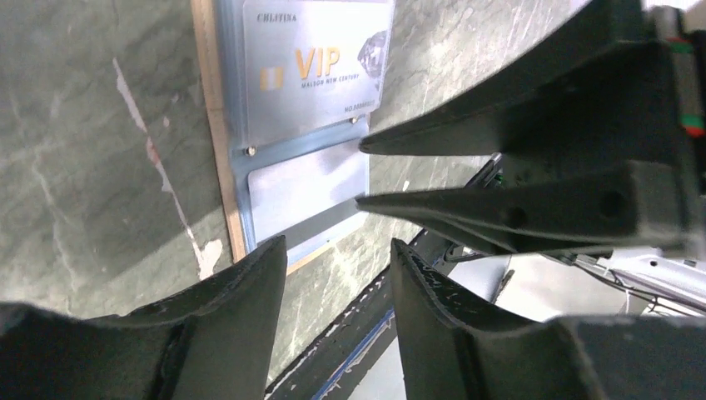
**Question:** Would you say the surface at [414, 369] or the surface at [40, 248] is farther from the camera?
(a) the surface at [40, 248]
(b) the surface at [414, 369]
**Answer:** a

**Question:** Would you say the surface at [571, 139] or the surface at [523, 293] is farther from the camera?
(a) the surface at [523, 293]
(b) the surface at [571, 139]
**Answer:** a

**Question:** Would you say the surface at [681, 187] or the surface at [223, 179] is farther from the camera?
(a) the surface at [223, 179]
(b) the surface at [681, 187]
**Answer:** a

**Question:** What's the distance from my viewpoint to the surface at [186, 322]?
(a) 126 millimetres
(b) 63 millimetres
**Answer:** b

